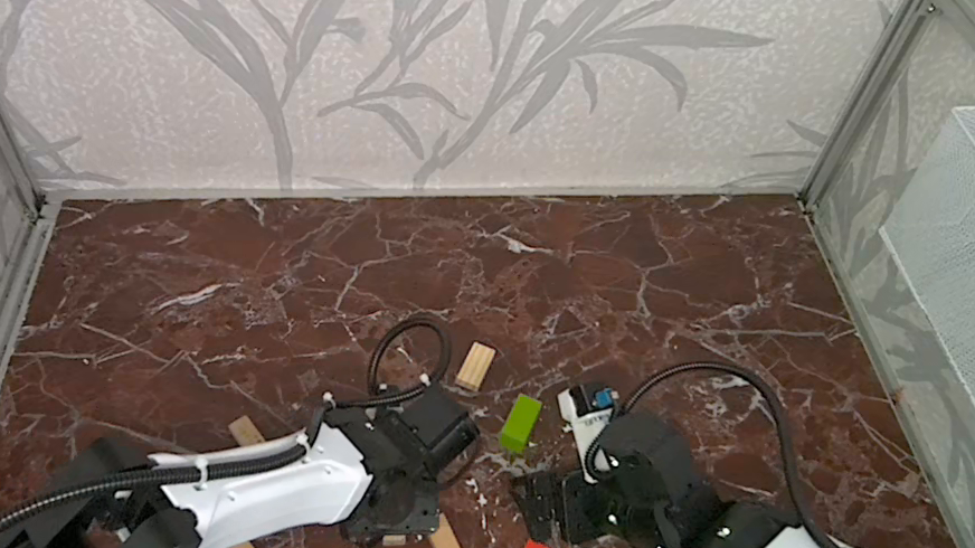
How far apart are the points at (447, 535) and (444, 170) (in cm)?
56.9
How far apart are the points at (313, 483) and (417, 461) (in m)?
0.141
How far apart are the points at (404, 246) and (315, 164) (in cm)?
19.2
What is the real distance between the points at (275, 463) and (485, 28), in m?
0.704
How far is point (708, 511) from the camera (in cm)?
67.3
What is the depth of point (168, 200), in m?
1.261
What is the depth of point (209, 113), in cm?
117.1
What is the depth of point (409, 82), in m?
1.136
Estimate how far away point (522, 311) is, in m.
1.108
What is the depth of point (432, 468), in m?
0.724
